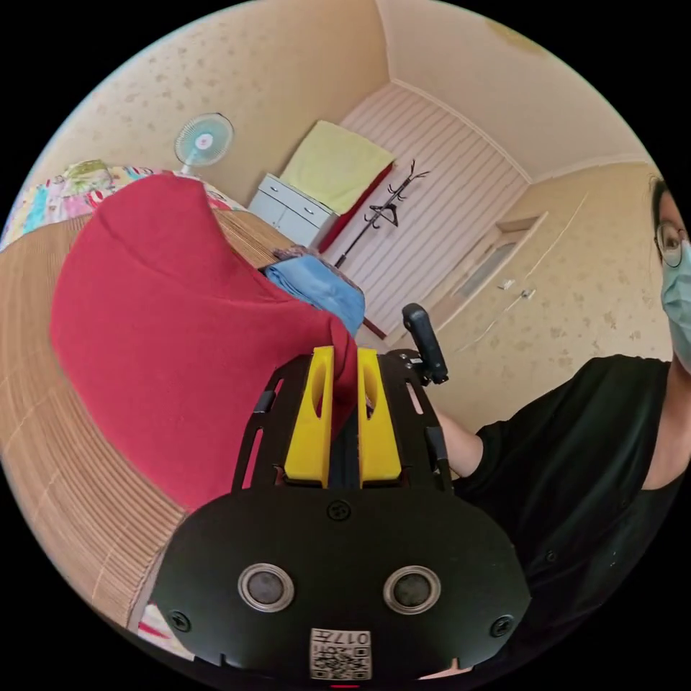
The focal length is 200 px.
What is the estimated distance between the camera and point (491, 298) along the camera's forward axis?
4.187 ft

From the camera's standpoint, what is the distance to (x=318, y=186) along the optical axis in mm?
1699

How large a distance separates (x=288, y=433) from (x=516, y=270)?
1.78 metres

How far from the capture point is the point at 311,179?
1.67 meters

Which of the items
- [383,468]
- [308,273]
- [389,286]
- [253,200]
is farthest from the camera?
[389,286]

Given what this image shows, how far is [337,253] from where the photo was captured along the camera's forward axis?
2.30m

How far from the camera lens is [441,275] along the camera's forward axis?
91.31 inches

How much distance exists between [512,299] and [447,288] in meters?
1.40

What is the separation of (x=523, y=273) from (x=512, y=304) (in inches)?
12.57

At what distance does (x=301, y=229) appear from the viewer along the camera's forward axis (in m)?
1.84

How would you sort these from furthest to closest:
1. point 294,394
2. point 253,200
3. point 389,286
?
point 389,286
point 253,200
point 294,394

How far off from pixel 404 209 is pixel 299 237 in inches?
48.88

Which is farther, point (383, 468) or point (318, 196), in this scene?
point (318, 196)

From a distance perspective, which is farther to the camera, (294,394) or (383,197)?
(383,197)

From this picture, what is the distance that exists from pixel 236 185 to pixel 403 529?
2400mm

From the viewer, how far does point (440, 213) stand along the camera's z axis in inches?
75.45

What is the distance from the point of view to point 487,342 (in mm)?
1058

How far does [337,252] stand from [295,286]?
6.712ft

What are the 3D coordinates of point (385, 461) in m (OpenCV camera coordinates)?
(0.013, 0.038, 0.065)

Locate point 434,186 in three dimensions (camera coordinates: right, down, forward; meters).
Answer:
(1.003, -1.937, 1.755)

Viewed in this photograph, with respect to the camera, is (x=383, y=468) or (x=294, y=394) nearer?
(x=383, y=468)

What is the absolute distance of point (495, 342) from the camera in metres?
0.98

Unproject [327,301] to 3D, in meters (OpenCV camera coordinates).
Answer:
(-0.062, -0.156, 0.608)
